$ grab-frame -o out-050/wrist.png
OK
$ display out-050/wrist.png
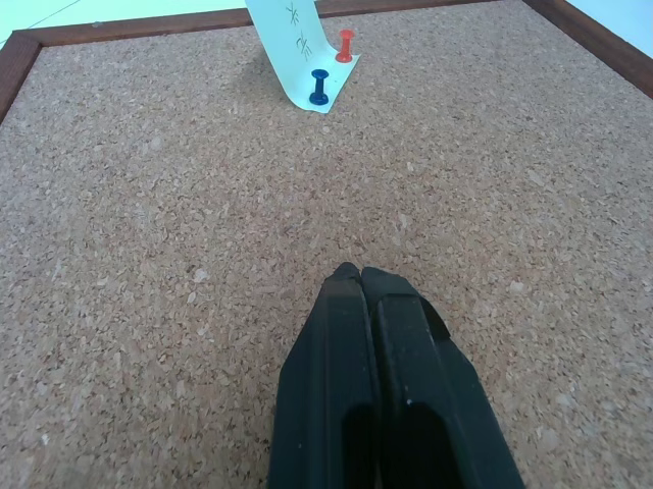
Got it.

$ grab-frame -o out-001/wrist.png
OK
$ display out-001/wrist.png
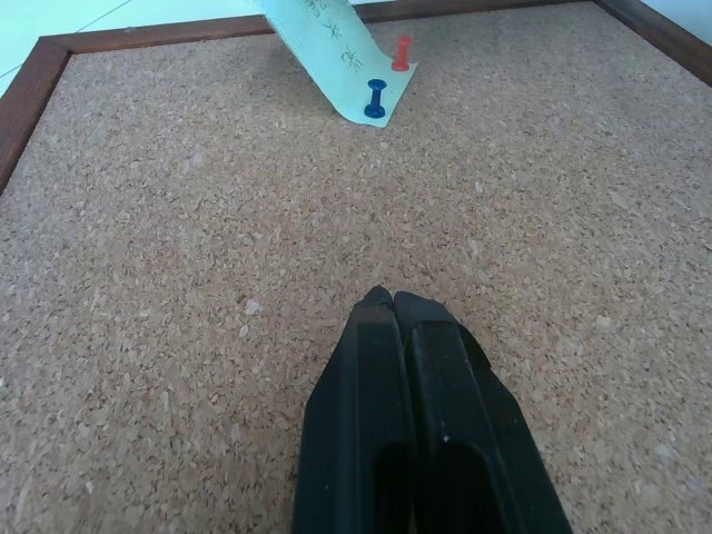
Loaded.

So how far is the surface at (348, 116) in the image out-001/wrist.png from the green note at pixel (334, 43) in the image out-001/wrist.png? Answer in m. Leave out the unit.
0.030
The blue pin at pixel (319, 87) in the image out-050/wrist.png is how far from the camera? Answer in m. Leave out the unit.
0.157
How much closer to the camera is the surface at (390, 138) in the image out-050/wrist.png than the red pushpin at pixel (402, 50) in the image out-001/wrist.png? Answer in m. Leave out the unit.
0.031
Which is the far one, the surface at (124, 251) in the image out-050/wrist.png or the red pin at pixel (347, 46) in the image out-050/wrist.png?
red pin at pixel (347, 46) in the image out-050/wrist.png
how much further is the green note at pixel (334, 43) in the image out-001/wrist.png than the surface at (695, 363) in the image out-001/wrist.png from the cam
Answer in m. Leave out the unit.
0.068
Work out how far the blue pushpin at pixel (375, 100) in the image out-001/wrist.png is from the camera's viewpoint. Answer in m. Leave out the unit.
0.156
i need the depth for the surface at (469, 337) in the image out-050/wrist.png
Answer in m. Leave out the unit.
0.096
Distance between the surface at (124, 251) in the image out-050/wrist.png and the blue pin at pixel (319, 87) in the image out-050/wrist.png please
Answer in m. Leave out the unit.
0.094
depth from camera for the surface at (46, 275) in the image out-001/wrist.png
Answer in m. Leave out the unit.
0.116
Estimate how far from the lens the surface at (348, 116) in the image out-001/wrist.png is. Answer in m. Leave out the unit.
0.159
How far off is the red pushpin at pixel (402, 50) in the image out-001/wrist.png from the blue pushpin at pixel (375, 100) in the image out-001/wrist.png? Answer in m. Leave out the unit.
0.037
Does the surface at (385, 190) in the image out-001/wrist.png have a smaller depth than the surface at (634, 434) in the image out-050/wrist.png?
no
